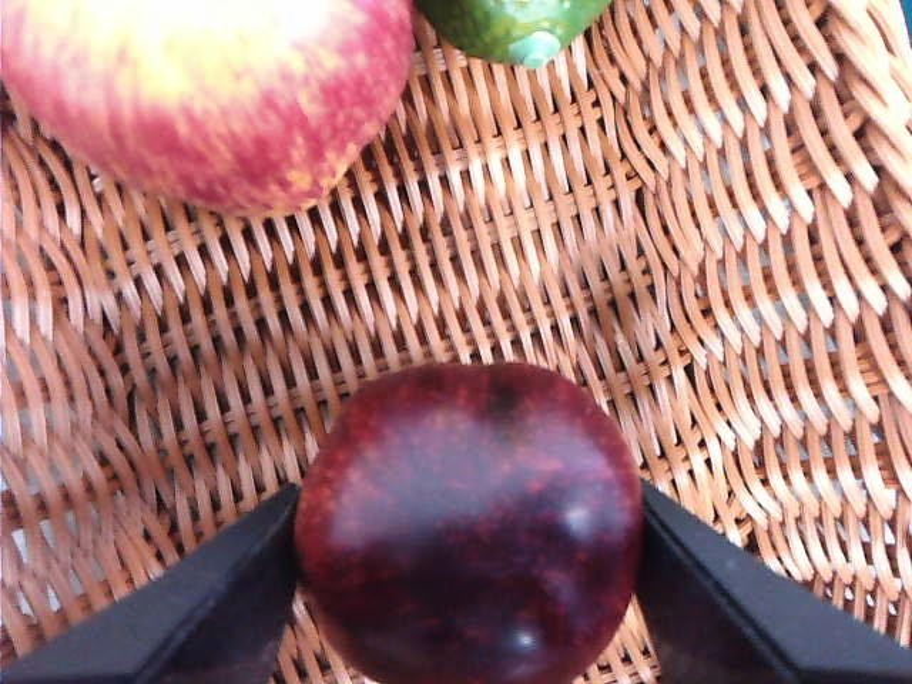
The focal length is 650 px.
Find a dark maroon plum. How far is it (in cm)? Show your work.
Pixel: (466, 535)
Edge pixels: (297, 524), (640, 524)
Apparent size = 640 - 297 = 343 px
Physical size: about 5.3 cm
Distance from the camera = focal length * physical size / apparent size = 650 * 5.3 / 343 = 10.0 cm
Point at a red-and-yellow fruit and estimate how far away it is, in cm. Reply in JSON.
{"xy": [230, 106], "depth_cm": 9.5}
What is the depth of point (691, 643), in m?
0.092
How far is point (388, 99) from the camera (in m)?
0.117
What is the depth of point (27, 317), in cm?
13.2
